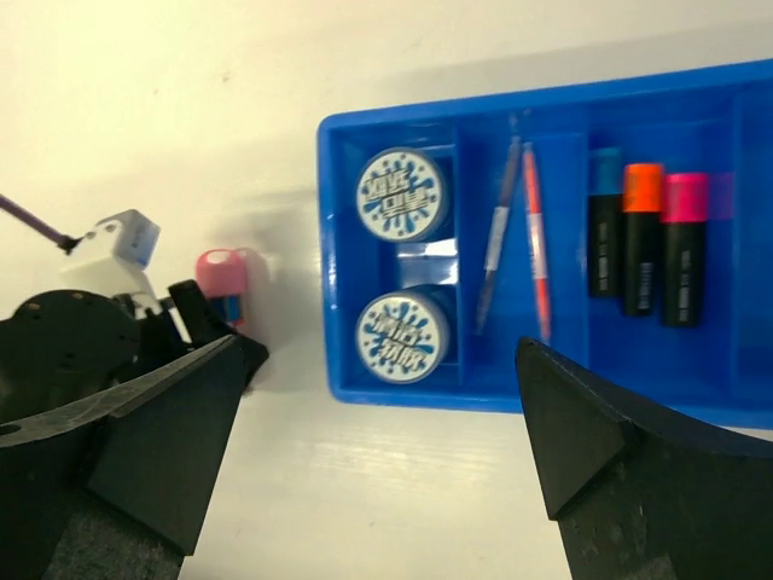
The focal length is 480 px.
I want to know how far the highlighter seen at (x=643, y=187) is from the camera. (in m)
I'd say 0.319 meters.
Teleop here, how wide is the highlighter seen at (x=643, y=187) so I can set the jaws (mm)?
roughly 23 millimeters
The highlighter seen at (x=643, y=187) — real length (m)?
I'd guess 0.104 meters.
